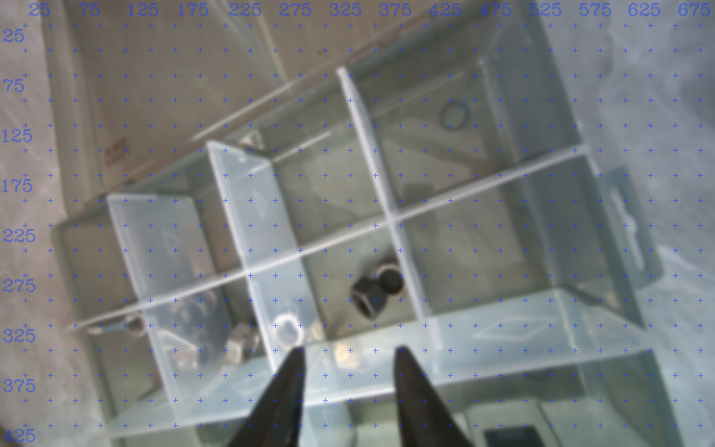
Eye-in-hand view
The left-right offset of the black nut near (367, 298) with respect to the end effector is 0.012 meters right.
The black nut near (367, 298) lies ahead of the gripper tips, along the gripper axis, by 0.045 meters.
